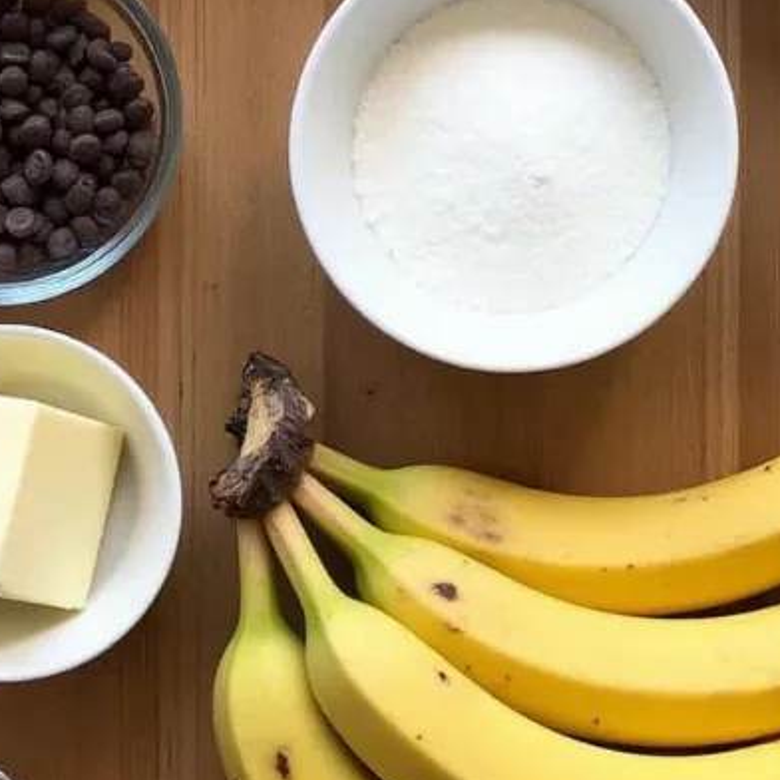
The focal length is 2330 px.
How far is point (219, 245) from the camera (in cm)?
73.8
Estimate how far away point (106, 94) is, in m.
0.707
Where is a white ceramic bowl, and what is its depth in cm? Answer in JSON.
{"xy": [609, 2], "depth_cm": 70.9}
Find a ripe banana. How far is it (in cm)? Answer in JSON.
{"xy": [627, 649], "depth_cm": 69.9}
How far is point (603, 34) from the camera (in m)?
0.713
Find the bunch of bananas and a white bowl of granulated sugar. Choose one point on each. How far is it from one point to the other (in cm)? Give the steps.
Bunch of bananas: at (544, 695), depth ≈ 69.3 cm
White bowl of granulated sugar: at (514, 146), depth ≈ 68.4 cm
Offset in the image plane ≈ 16.3 cm
Depth offset = 69.3 - 68.4 = 0.9 cm
Straight-line distance = √(offset in the image plane² + depth offset²) = √(16.3² + 0.9²) = 16.3 cm
